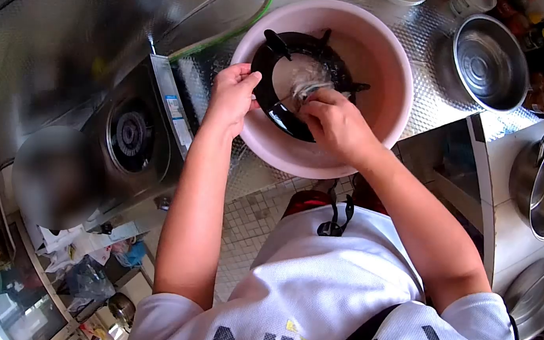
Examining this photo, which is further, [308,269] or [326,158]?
[326,158]

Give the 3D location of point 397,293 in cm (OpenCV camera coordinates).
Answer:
(14.7, 14.8, 23.5)

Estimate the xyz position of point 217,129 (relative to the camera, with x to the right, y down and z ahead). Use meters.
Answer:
(-0.073, -0.055, 0.318)

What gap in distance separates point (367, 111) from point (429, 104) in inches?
5.75

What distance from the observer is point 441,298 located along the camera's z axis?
228 mm

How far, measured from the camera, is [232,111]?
32.0 cm

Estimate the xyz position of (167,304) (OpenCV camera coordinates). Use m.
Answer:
(-0.137, 0.164, 0.251)

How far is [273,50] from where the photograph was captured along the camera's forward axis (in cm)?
39.4

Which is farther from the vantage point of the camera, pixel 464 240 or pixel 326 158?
pixel 326 158

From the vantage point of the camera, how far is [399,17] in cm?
41.4

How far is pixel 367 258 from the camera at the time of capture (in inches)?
10.72

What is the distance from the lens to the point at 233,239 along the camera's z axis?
1565 mm

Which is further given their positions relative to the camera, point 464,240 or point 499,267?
point 499,267

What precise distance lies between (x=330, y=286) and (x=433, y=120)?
428 millimetres

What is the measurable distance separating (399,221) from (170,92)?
562mm

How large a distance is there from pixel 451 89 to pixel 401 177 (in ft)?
1.069

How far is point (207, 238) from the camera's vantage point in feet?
1.055

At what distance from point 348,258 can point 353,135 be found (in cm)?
16.2

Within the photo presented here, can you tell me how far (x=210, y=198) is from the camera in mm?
328

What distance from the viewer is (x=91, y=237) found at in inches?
37.79

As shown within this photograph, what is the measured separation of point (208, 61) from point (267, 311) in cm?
56.8
